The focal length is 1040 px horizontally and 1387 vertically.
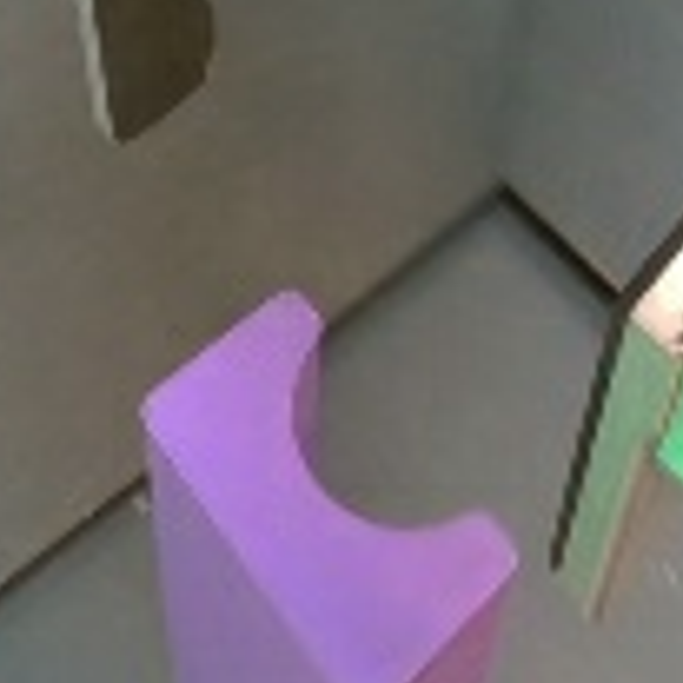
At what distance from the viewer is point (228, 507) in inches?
6.61

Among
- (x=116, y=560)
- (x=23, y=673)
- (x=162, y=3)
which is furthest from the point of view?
(x=116, y=560)

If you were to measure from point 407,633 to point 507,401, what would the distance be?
22.7 cm

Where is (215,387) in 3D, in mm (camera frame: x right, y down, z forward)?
(-22, 6, 181)

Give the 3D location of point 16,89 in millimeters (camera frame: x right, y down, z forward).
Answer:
(-100, -58, 322)

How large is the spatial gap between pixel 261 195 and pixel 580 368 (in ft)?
0.42

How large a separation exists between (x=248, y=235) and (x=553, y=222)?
0.12m

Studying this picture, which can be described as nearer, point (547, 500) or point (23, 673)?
point (23, 673)

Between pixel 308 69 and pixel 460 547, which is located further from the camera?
pixel 308 69

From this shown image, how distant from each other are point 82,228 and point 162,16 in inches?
7.35

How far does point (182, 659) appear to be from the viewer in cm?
21.6

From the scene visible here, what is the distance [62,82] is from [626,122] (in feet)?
0.68

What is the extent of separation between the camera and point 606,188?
40.4 cm

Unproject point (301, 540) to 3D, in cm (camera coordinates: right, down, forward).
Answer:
(-0.6, 2.4, 16.6)

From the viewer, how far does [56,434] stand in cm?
32.8

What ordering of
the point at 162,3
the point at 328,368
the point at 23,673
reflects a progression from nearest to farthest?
the point at 162,3 → the point at 23,673 → the point at 328,368

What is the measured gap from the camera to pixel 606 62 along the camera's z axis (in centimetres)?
40.9

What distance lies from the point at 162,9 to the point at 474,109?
276 millimetres

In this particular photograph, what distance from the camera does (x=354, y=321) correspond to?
395 millimetres

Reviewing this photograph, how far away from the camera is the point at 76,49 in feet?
1.09

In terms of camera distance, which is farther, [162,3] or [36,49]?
[36,49]

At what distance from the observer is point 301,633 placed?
0.16 metres

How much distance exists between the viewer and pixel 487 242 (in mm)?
420
